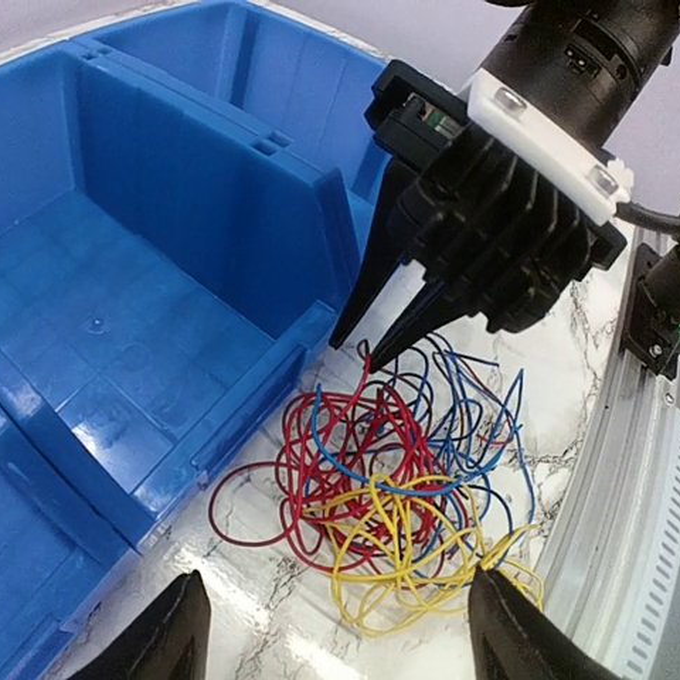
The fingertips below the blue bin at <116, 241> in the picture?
Yes.
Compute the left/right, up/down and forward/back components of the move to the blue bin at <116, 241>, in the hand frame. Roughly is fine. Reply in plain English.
Shift 0.14 m to the left, 0.03 m up and 0.23 m forward.
